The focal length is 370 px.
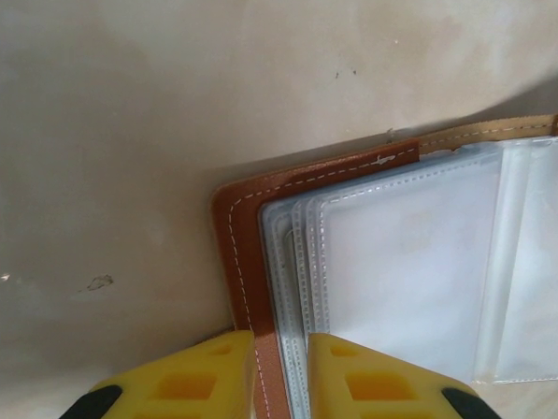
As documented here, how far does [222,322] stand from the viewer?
0.10 meters

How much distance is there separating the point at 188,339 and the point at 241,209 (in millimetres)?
40

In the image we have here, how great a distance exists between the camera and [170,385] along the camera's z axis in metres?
0.07

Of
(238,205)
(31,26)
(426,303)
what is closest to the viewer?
(31,26)

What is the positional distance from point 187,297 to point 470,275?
0.269 ft

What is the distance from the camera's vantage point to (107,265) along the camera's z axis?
0.08 m

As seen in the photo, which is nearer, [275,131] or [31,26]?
[31,26]

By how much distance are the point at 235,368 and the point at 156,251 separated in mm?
33

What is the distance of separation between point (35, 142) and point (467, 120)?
0.354 ft

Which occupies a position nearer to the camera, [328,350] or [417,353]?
[328,350]

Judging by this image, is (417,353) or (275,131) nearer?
(275,131)

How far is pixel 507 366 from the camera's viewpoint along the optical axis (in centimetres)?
13.2

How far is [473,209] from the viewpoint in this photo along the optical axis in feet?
0.33

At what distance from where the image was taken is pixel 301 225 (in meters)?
0.09

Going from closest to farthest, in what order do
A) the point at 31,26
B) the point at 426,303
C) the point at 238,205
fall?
the point at 31,26, the point at 238,205, the point at 426,303

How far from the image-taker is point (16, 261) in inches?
2.94

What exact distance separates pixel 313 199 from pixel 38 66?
0.195 ft

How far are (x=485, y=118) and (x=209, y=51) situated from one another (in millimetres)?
83

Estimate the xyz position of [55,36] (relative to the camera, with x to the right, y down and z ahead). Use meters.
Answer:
(-0.039, -0.030, 0.064)

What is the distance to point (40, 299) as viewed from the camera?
79 mm

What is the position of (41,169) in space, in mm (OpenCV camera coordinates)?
(-46, -8, 71)

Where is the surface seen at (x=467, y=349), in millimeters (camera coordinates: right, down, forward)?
(64, 47, 122)

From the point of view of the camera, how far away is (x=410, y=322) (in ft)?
0.35
